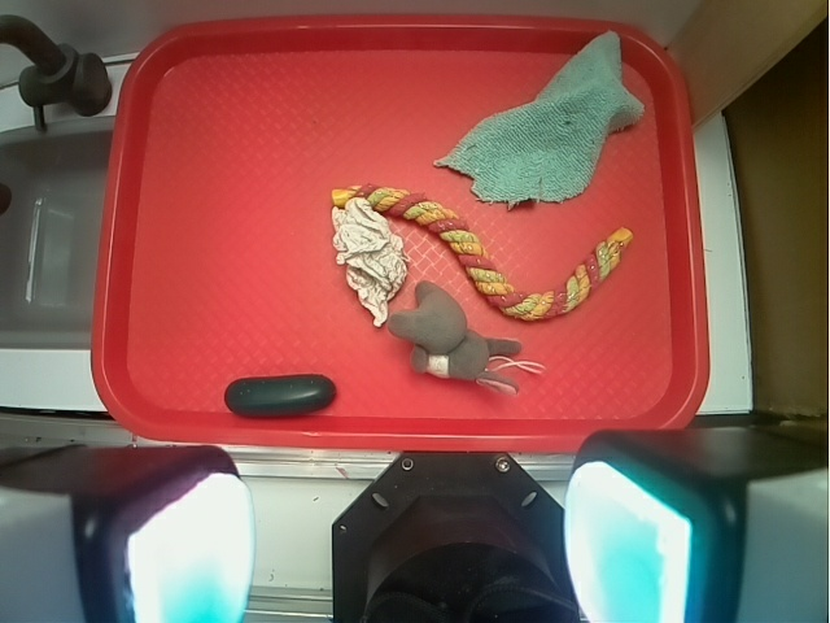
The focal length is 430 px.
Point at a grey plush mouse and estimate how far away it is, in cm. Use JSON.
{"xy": [448, 338], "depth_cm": 24.4}
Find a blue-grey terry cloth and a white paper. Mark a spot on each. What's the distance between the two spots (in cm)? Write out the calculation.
Blue-grey terry cloth: at (557, 129), depth ~ 27.7 cm
White paper: at (366, 258), depth ~ 25.7 cm
Offset in the image plane ~ 15.3 cm
Depth offset = 27.7 - 25.7 = 2.0 cm
Straight-line distance = sqrt(offset in the image plane**2 + depth offset**2) = sqrt(15.3**2 + 2.0**2) = 15.4 cm
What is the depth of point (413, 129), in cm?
29.5
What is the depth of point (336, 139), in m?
0.296
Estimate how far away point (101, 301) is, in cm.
27.9
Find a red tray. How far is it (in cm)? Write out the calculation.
Pixel: (193, 104)
Opposite edges: (101, 234), (699, 234)
Apparent span = 699 - 101 = 598 px
True span ~ 40.4 cm
Depth = focal length * true span / apparent span = 430 * 40.4 / 598 = 29.1 cm
